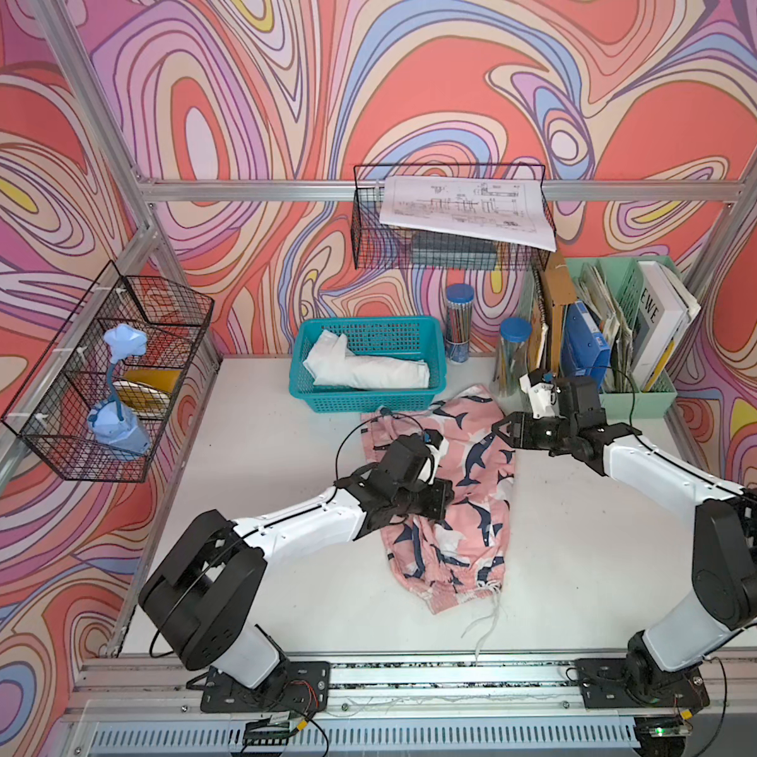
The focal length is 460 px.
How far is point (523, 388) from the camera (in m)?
0.86
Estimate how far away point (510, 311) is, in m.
1.17
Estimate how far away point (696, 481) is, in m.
0.53
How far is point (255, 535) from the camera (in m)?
0.49
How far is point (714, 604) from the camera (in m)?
0.49
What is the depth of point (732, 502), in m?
0.50
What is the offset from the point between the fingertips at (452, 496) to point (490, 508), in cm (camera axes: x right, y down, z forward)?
7.7, 3.2, 4.1
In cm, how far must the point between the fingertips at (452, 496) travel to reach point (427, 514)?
10.5
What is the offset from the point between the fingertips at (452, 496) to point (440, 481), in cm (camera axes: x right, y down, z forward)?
-2.8, -4.4, -9.1
